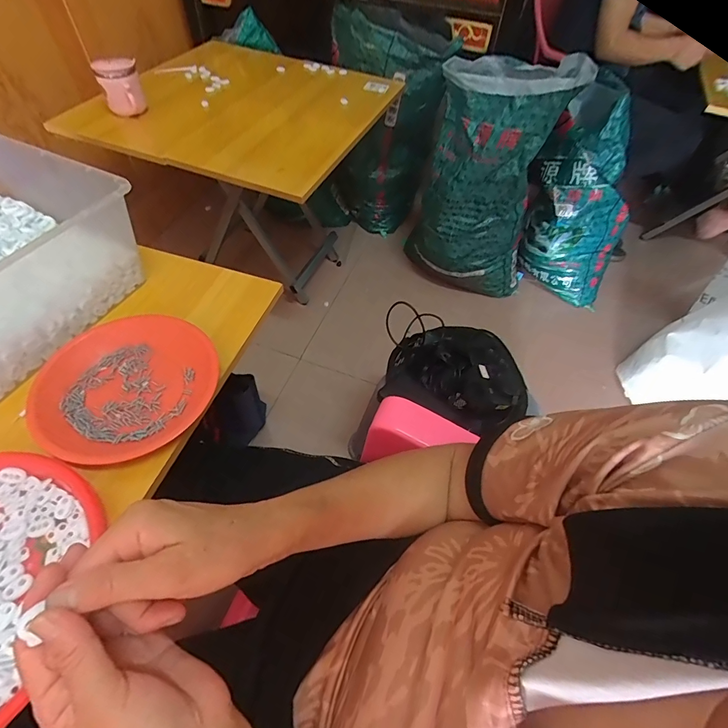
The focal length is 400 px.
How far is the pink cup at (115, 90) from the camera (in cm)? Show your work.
Edge pixels: (111, 58), (127, 117)
Real size ≈ 12.6 cm
Size in the image = √((127 - 111)² + (117 - 58)²) = 61 px
Distance from the camera = focal length × real size / size in the image = 400 × 12.6 / 61 = 82.6 cm
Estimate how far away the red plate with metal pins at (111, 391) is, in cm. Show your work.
Edge pixels: (29, 391), (215, 390)
Real size ≈ 21.9 cm
Size in the image = √((215 - 29)² + (391 - 390)²) = 186 px
Distance from the camera = focal length × real size / size in the image = 400 × 21.9 / 186 = 47.1 cm
